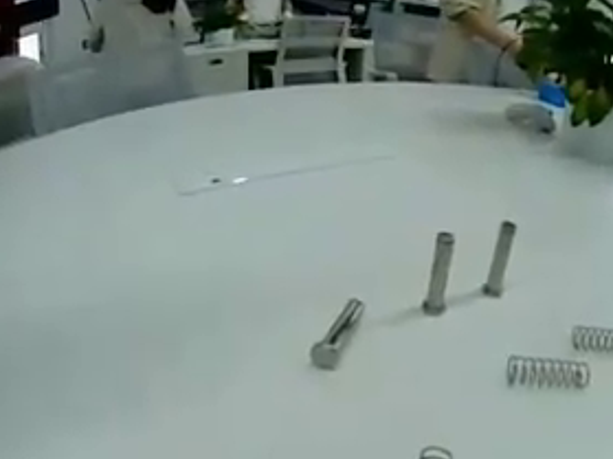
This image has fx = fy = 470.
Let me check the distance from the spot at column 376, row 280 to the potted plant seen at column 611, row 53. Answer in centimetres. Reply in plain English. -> Taking depth into account, the spot at column 376, row 280 and the potted plant seen at column 611, row 53 are 62.0 cm apart.
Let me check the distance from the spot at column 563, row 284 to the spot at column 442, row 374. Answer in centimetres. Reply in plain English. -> Taking depth into account, the spot at column 563, row 284 and the spot at column 442, row 374 are 16.7 cm apart.
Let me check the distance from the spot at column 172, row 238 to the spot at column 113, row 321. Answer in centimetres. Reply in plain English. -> Taking depth into account, the spot at column 172, row 238 and the spot at column 113, row 321 are 12.4 cm apart.
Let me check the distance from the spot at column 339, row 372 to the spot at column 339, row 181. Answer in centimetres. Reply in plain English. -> Taking depth into account, the spot at column 339, row 372 and the spot at column 339, row 181 are 31.2 cm apart.
